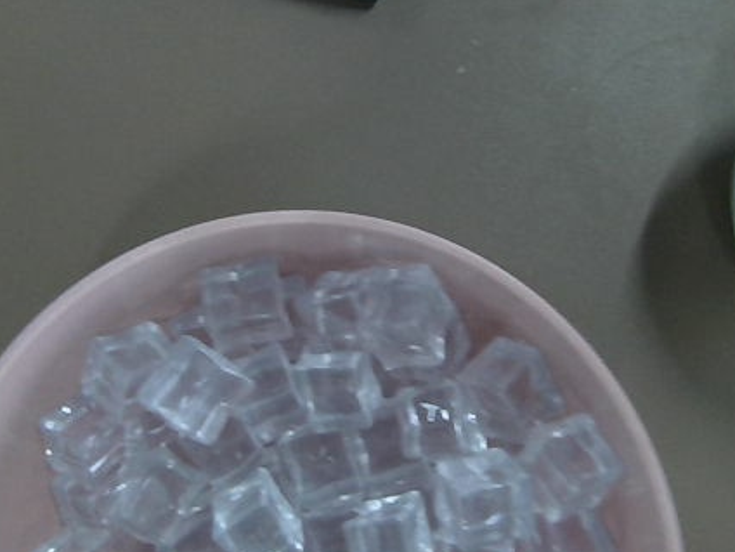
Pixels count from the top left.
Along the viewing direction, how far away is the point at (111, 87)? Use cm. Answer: That's 32.4 cm.
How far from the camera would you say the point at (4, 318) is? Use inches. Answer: The point at (4, 318) sits about 12.4 in away.
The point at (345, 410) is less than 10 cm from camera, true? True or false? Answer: False.
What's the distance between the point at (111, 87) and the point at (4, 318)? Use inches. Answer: Just about 4.0 in.
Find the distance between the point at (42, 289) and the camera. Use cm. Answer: 31.6 cm, roughly.
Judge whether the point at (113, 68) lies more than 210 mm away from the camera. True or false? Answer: True.
